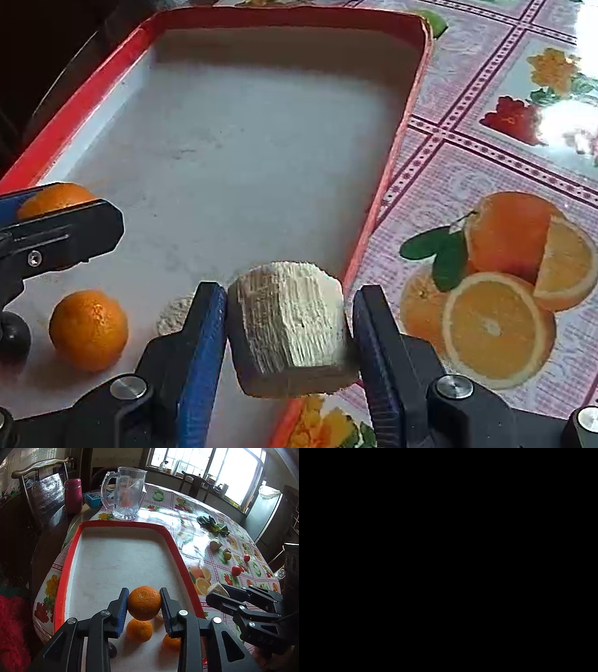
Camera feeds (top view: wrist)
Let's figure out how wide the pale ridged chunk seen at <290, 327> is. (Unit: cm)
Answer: 2.8 cm
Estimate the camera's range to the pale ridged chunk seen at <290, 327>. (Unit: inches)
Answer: 4.1 in
